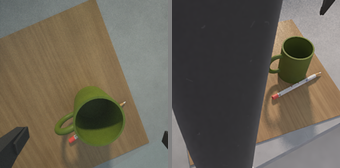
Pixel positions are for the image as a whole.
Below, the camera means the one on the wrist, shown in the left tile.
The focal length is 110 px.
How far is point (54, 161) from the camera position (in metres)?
0.25

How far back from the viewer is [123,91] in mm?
237

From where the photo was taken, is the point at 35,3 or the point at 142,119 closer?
the point at 35,3

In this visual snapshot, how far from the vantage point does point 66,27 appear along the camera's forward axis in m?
0.21

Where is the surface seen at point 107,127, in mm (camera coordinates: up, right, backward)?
(-71, 38, -183)

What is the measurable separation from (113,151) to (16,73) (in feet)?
0.86

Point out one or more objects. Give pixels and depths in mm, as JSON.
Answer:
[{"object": "mug", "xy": [94, 118], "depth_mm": 234}]

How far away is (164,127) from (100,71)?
19.8cm

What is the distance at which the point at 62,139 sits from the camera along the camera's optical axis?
24.2 centimetres

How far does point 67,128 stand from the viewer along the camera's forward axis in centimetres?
16.0

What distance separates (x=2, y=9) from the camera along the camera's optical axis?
0.670ft

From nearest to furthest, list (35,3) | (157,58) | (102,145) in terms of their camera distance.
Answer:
(102,145) → (35,3) → (157,58)

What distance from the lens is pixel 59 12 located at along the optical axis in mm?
209

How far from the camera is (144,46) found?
0.755 feet

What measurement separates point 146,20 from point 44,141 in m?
0.33

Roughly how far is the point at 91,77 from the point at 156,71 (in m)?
0.14

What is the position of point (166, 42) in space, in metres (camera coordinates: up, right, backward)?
(0.085, 0.169, -0.232)

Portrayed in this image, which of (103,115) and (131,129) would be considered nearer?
(103,115)
